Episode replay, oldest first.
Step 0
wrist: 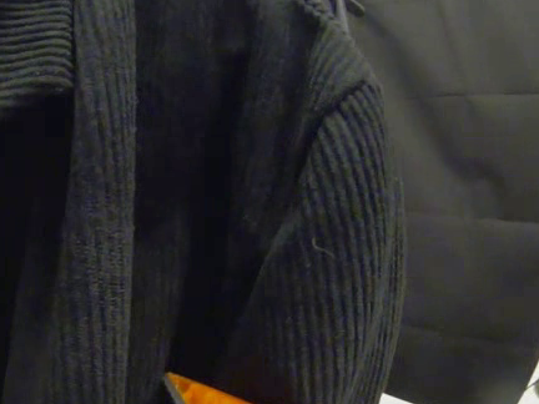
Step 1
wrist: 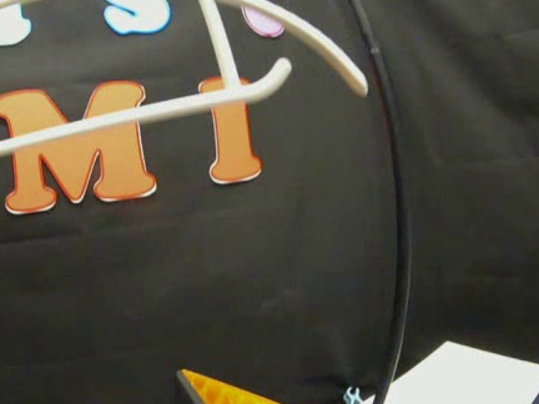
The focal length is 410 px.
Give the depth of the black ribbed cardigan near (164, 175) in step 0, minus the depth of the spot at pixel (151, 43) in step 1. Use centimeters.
-83.2
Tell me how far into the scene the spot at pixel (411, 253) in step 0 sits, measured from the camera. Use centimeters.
116.5
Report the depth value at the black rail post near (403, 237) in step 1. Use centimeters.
45.2
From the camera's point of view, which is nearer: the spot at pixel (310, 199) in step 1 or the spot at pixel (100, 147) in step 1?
spot at pixel (100, 147) in step 1
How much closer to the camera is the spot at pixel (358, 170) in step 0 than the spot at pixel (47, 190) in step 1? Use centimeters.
72.3
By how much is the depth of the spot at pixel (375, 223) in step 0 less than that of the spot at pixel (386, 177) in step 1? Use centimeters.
131.3
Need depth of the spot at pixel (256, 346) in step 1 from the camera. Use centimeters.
125.7
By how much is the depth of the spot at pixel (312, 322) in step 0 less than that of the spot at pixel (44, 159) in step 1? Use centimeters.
71.5
